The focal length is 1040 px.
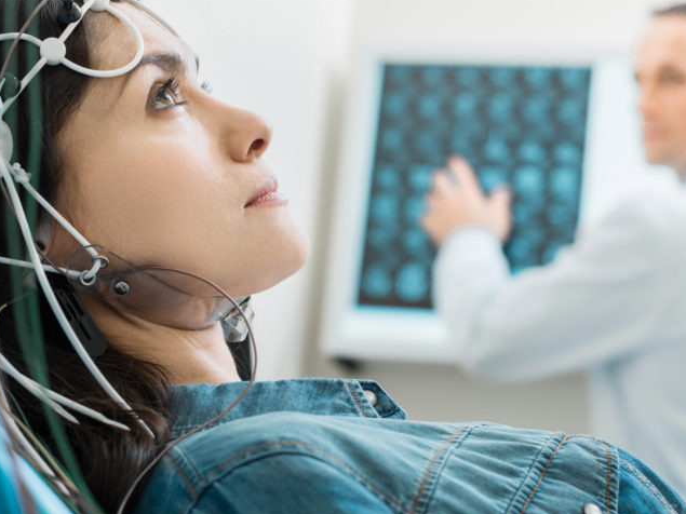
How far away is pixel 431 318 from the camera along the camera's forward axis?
1912 millimetres

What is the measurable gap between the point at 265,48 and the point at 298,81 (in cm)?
47

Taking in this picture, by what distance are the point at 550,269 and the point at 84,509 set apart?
119 cm

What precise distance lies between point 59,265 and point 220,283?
11cm

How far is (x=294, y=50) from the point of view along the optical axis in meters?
1.52

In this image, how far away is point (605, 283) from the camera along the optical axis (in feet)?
4.93

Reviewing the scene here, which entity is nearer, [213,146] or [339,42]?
[213,146]

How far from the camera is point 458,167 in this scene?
1937mm

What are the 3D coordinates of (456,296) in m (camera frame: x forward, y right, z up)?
(1.68, 0.18, -0.06)

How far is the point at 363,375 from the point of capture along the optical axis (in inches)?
78.6

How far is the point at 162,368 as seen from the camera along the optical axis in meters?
0.75

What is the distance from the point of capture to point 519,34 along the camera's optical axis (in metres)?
2.03

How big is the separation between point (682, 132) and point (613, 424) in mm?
474

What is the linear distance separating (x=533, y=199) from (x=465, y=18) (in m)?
0.42

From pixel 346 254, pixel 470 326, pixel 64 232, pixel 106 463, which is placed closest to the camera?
pixel 106 463

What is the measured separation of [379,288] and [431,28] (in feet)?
1.79

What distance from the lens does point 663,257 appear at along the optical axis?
1.45 meters

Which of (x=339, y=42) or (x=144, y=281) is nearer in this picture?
(x=144, y=281)

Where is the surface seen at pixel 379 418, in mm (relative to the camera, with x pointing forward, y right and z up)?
(732, 26, -114)

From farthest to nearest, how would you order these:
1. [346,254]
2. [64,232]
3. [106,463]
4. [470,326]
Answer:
[346,254] > [470,326] > [64,232] > [106,463]

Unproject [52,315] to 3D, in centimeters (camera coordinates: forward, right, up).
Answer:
(71, -20, -4)

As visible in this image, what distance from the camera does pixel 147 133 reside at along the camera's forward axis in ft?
2.48

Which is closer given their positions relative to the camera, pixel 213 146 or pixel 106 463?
pixel 106 463
